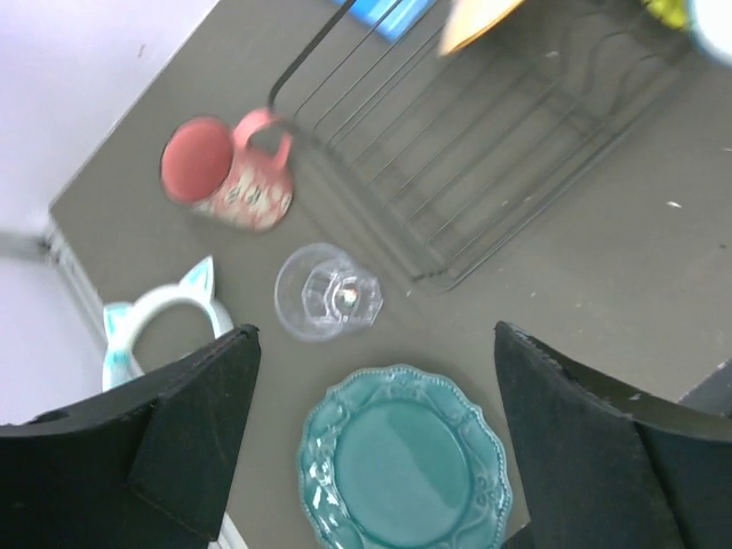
Operator: If this photo were flipped top to bottom, which half would the part of the dish rack located at [480, 172] appear in, left or right?
Robot: right
Operator: Suppose the dish rack located at [480, 172] moved straight down the image without any sideways drift. Would it end up in the right half of the frame?
Robot: yes
